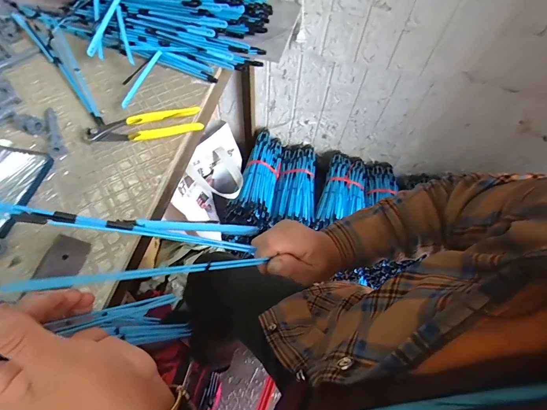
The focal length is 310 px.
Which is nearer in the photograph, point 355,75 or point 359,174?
point 355,75

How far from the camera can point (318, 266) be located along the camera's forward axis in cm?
32.6

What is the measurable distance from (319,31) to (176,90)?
37.3cm

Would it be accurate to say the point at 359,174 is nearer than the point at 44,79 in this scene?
No

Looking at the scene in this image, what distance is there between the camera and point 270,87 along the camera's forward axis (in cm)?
86.4

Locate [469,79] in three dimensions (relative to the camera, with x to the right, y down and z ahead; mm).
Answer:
(429, -274, 688)

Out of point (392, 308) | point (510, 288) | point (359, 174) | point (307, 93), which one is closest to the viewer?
point (510, 288)

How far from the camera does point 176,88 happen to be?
0.523m

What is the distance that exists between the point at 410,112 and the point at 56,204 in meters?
0.782

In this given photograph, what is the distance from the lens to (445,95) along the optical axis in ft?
2.424

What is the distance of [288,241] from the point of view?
311mm

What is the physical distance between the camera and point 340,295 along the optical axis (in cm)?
51.5

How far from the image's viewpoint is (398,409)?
0.696ft

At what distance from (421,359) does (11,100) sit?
2.068 feet

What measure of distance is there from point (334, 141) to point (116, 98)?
2.103 ft

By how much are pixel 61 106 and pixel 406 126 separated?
2.531 ft

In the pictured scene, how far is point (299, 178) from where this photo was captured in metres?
0.913

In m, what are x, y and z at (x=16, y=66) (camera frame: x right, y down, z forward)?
(-0.434, -0.234, 0.531)

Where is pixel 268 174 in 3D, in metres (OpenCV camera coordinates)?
(-0.014, -0.087, 0.897)

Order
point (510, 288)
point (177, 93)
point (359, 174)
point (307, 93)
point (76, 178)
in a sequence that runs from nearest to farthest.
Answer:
point (510, 288) → point (76, 178) → point (177, 93) → point (307, 93) → point (359, 174)

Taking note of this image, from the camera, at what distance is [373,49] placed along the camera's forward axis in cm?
70.5

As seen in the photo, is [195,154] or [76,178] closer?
[76,178]

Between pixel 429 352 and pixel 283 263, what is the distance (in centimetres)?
14.3
